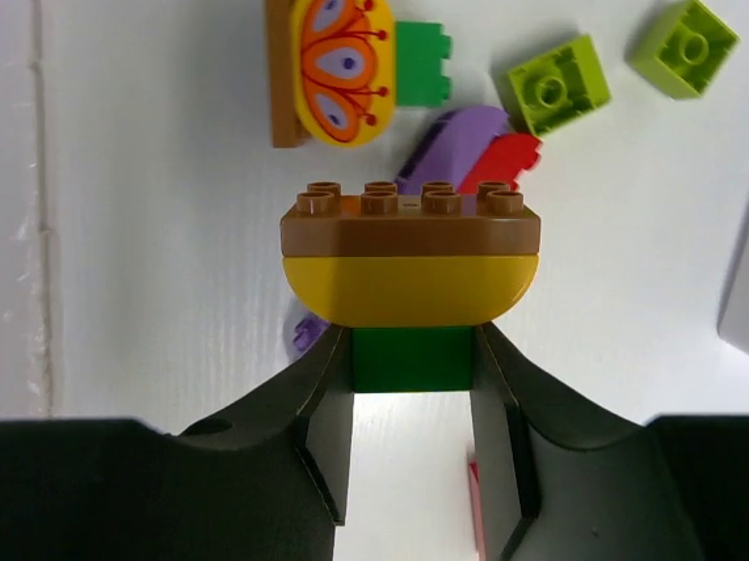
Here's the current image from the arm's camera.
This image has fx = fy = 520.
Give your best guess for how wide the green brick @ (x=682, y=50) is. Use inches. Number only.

1.4

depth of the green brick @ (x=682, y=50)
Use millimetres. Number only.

229

